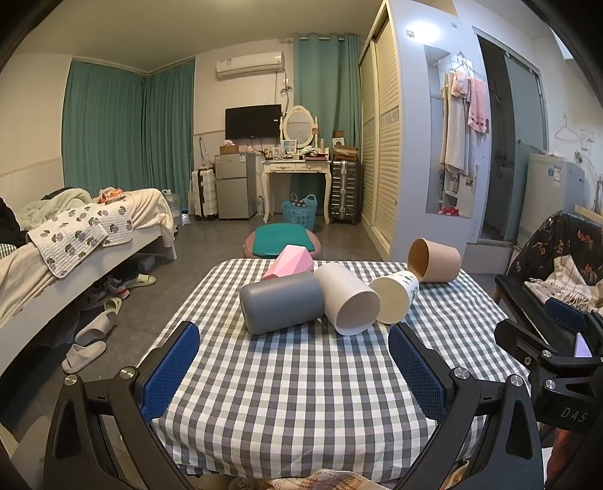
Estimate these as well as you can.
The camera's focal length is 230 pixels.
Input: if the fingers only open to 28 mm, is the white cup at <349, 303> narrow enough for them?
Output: No.
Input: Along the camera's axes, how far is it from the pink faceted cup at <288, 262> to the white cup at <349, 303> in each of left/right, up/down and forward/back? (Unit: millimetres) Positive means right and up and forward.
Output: [+76, -49, -115]
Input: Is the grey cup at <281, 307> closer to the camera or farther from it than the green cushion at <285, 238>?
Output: closer
